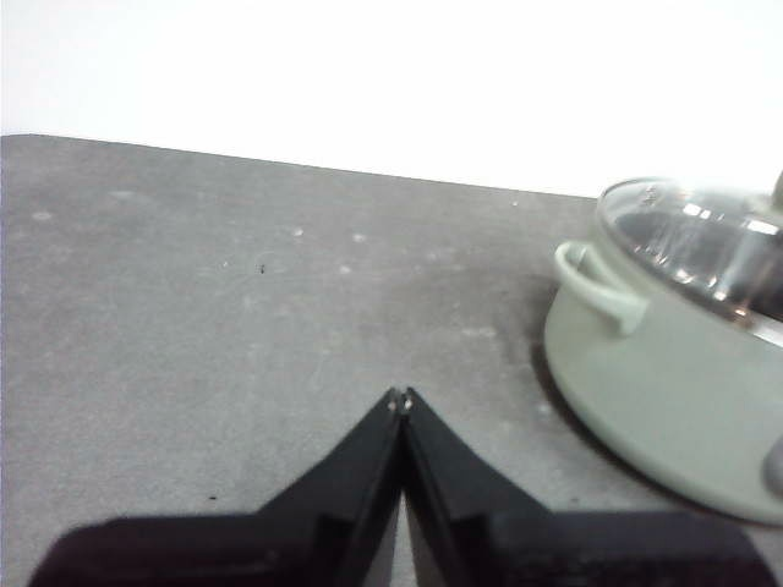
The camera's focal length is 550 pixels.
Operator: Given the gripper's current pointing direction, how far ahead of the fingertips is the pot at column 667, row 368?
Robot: Around 7 inches forward.
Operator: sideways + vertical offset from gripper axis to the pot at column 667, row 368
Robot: You'd move 6 inches right and 3 inches down.
